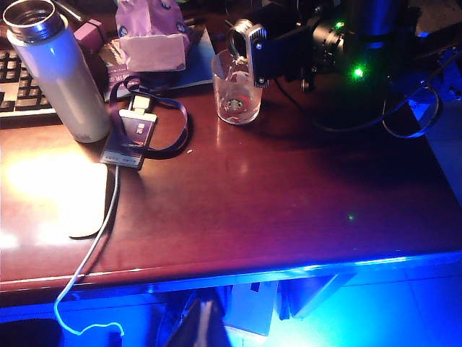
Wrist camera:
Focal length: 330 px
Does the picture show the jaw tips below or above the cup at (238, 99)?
Below
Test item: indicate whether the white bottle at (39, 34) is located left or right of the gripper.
left
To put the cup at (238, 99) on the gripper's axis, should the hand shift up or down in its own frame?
down
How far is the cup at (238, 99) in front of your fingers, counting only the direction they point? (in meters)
0.41
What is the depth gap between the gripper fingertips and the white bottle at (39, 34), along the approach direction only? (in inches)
13
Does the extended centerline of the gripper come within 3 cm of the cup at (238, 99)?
No
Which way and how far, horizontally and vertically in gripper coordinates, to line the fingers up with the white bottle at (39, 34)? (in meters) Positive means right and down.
-0.21, -0.04
